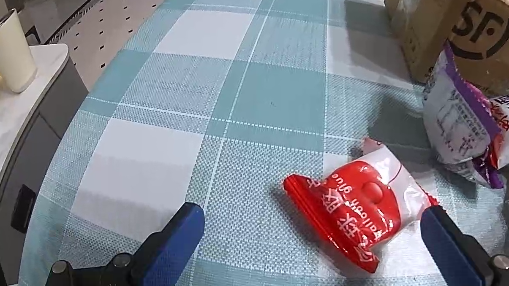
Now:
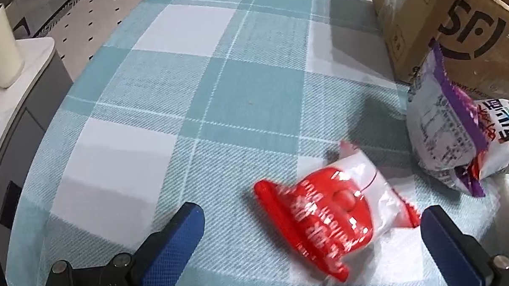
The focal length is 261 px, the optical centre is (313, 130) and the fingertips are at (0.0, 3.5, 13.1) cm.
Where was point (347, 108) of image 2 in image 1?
[368, 108]
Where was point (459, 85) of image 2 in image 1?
[472, 83]
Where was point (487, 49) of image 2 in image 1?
[498, 49]
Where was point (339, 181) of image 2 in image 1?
[367, 173]
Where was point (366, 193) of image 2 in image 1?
[392, 185]
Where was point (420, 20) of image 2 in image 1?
[434, 22]
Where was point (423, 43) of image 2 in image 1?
[438, 44]
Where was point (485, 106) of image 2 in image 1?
[497, 102]
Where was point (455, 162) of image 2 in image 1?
[471, 152]
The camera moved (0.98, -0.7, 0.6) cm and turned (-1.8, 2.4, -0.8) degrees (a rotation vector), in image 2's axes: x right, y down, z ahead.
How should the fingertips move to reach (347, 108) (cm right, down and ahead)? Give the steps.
Same point in image 1: (368, 108)
Lens distortion: too large to triangulate
Estimated depth ≈ 20.9 cm
Right of the camera = (x - centre x) * depth / focal length = (347 - 313) * 20.9 / 261 = 2.7 cm
Down from the camera = (y - centre y) * depth / focal length = (108 - 130) * 20.9 / 261 = -1.8 cm
Offset = (right, down, depth) - fingertips = (2.7, -1.8, 20.9) - (0.0, 3.5, 13.1) = (2.7, -5.3, 7.8) cm
If I closed now, would that point be between the fingertips? no
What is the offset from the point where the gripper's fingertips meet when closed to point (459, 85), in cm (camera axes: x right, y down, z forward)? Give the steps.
Same point in image 1: (472, 83)
Lens distortion: too large to triangulate
Estimated depth ≈ 22.6 cm
Right of the camera ≈ 14.5 cm
Down from the camera ≈ -4.5 cm
Offset = (right, down, depth) - fingertips = (14.5, -4.5, 22.6) - (0.0, 3.5, 13.1) = (14.5, -8.0, 9.5) cm
If I closed now, would that point be between the fingertips? no
